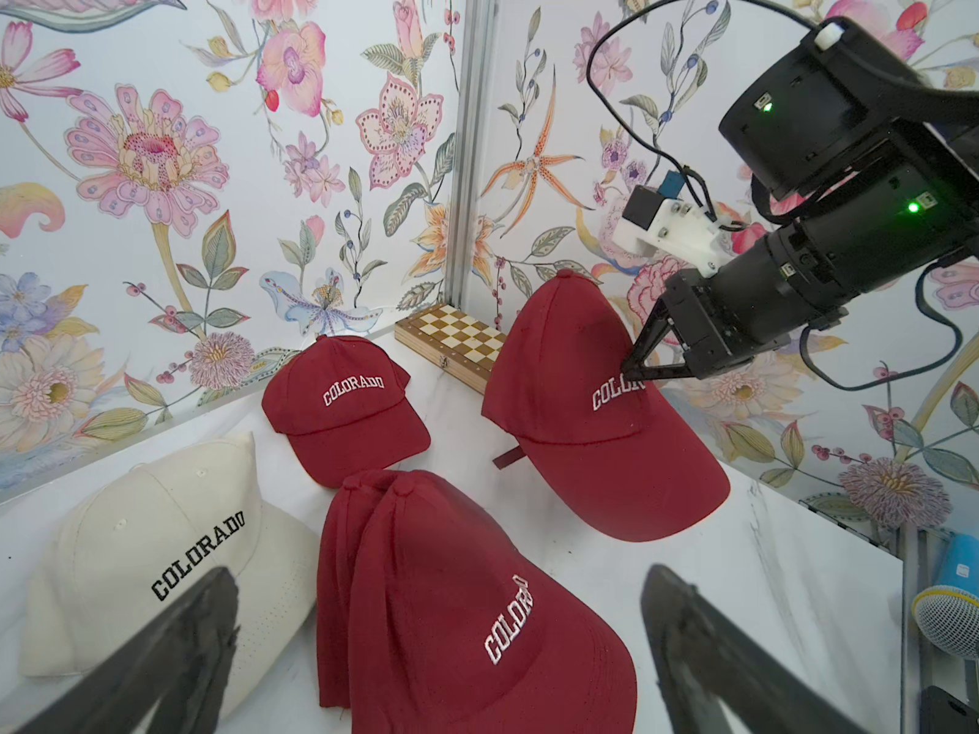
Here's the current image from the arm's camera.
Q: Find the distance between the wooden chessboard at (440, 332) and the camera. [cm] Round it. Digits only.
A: 70
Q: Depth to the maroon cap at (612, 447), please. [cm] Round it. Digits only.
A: 34
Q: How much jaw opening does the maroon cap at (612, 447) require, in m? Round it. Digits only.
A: 0.11
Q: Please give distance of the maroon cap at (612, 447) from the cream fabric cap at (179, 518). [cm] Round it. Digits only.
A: 36
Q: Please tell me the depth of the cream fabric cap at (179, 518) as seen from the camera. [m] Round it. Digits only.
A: 0.34
